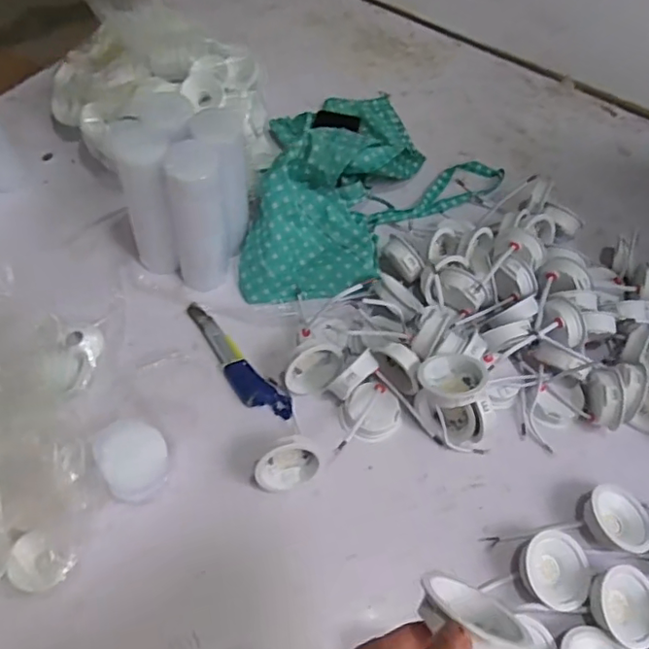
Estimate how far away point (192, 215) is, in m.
0.676
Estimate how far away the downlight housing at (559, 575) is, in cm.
59.2
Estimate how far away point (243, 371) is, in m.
0.702
